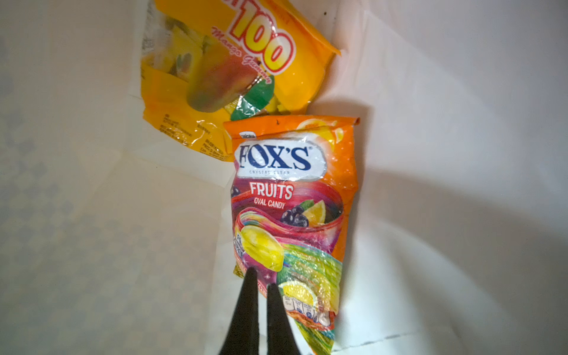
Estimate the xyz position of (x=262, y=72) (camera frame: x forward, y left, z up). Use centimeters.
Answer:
(16.1, 0.8, 8.1)

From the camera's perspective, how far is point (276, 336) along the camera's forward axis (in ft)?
0.202

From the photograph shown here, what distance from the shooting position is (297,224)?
0.480 feet

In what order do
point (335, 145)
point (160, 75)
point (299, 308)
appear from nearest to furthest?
point (335, 145)
point (299, 308)
point (160, 75)

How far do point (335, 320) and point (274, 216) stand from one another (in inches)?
3.21

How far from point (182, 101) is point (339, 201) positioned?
0.166m

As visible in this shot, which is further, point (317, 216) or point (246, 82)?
point (246, 82)

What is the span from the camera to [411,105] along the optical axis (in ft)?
0.322

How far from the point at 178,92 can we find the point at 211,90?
0.035m

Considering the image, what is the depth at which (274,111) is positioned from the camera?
172 mm

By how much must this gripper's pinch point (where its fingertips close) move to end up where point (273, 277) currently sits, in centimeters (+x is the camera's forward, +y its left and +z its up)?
(6.7, -0.2, -2.4)

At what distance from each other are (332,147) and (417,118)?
45 millimetres

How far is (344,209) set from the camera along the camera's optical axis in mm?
133

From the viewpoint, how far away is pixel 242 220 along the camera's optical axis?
0.174 m

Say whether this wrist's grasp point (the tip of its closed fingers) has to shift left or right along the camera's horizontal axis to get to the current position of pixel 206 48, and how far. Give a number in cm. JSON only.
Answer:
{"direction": "left", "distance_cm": 5.3}

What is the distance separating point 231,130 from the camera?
0.592 ft

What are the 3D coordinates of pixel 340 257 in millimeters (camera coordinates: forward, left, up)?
(138, -48, -51)

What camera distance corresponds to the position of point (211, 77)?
0.173 meters

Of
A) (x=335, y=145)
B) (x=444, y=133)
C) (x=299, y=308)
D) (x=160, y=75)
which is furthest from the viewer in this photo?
(x=160, y=75)

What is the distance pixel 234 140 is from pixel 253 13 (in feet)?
0.297

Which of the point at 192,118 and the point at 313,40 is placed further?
the point at 192,118

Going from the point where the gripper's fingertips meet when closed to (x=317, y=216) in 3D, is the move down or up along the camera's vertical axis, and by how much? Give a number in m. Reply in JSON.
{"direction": "up", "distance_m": 0.026}

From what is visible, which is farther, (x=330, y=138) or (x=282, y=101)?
(x=282, y=101)

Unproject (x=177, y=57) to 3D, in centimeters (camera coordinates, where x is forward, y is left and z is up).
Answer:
(17.3, 8.2, 9.9)

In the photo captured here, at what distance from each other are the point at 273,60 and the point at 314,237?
0.425 feet

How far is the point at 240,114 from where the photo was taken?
182 millimetres

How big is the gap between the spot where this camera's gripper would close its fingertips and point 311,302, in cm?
6.9
